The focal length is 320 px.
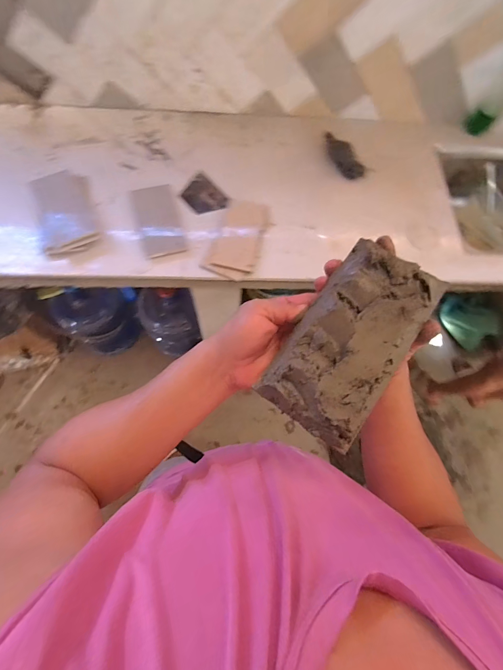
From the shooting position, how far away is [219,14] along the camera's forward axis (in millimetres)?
722

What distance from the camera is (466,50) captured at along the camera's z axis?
82.8 centimetres

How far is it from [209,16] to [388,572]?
1.040 m

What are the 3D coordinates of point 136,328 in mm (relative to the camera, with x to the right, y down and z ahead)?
(-550, -30, 1515)

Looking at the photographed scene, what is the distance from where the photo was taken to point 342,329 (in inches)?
11.35

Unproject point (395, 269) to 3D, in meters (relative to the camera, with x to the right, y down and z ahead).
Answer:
(0.136, -0.063, 0.301)

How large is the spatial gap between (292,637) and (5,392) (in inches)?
68.27

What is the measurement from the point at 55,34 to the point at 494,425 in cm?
205.3

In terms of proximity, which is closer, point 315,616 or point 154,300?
point 315,616

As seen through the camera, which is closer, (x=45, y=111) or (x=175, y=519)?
(x=175, y=519)

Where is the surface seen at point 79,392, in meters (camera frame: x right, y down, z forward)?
(-0.814, 0.272, 1.501)

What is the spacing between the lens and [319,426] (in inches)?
10.85

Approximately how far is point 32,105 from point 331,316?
1.108 meters

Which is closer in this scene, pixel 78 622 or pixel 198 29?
pixel 78 622

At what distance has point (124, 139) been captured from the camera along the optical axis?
869 millimetres

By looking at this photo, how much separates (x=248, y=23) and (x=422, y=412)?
1.541 meters

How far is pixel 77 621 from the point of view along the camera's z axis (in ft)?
0.464

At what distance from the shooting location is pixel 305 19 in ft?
2.587

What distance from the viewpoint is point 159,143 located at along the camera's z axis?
2.924 ft

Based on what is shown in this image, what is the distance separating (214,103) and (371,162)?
467mm

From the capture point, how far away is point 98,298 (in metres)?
1.219

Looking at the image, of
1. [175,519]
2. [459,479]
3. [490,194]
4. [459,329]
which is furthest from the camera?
[459,329]

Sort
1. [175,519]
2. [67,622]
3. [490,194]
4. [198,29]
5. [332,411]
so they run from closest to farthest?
[67,622]
[175,519]
[332,411]
[198,29]
[490,194]
